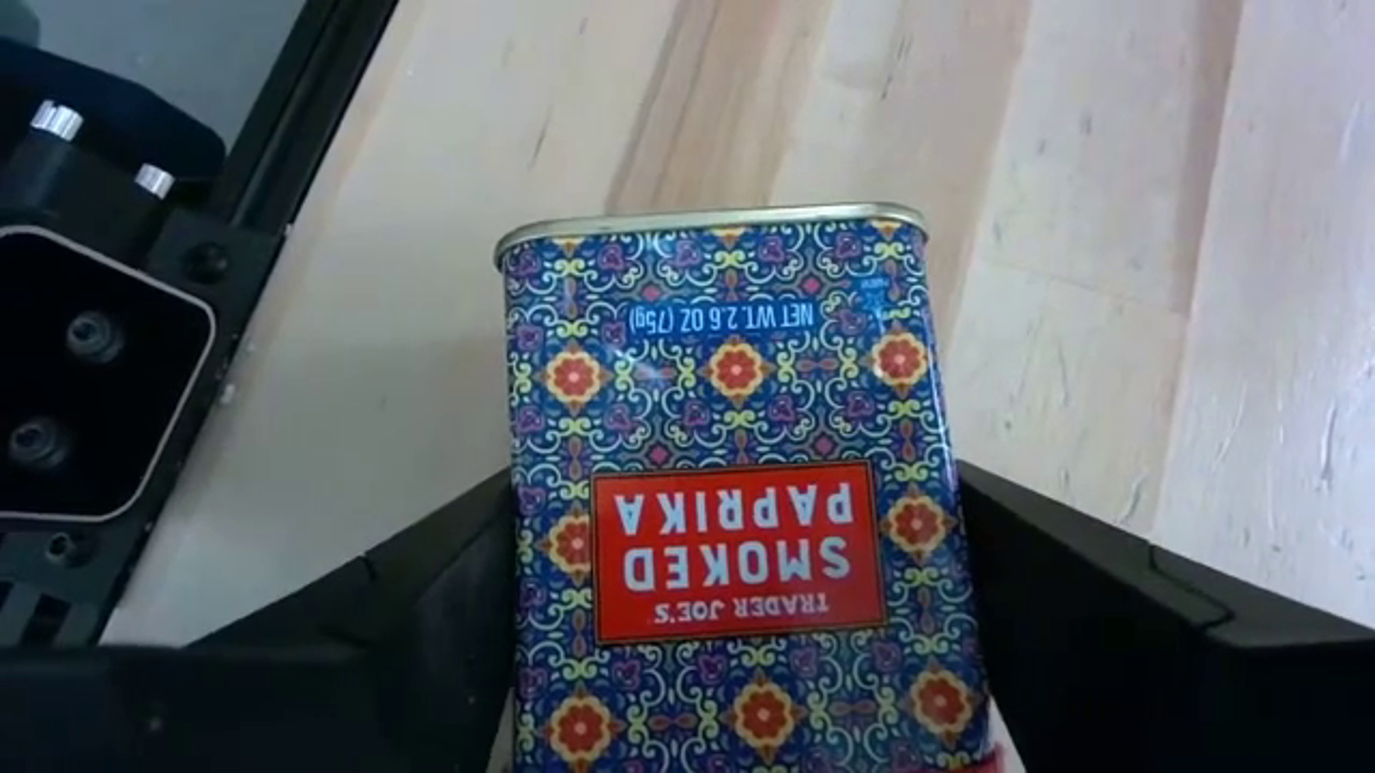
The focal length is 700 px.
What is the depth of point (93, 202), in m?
0.12
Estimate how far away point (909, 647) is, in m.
0.08
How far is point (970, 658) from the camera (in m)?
0.08
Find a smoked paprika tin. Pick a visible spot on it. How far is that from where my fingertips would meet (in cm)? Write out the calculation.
Where the fingertips would meet: at (753, 504), depth ≈ 10.9 cm
Smoked paprika tin: at (746, 636), depth ≈ 8.4 cm
Forward = object depth - fingertip depth = 8.4 - 10.9 = -2.5 cm
Right of the fingertips ≈ -0.3 cm
Down from the fingertips ≈ 1.2 cm
Total distance = sqrt(forward^2 + right^2 + down^2) = sqrt((-2.5)^2 + (-0.3)^2 + 1.2^2) = 2.8 cm
